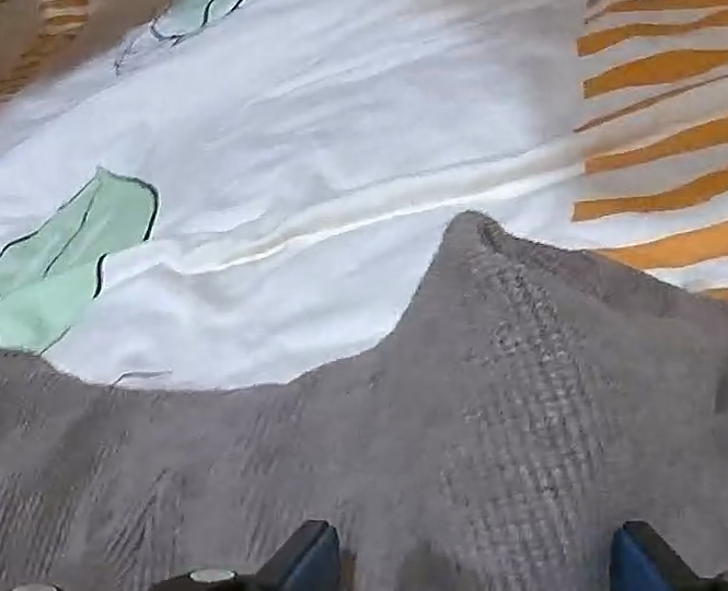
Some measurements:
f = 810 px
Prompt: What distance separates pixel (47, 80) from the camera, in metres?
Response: 0.980 metres

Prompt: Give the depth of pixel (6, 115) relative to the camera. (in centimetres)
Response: 94.3 centimetres

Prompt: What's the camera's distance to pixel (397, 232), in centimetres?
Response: 34.1 centimetres

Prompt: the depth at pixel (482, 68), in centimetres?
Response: 42.7 centimetres

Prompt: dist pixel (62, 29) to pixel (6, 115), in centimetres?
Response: 27.5 centimetres

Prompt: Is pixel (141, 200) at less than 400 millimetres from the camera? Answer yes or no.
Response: no

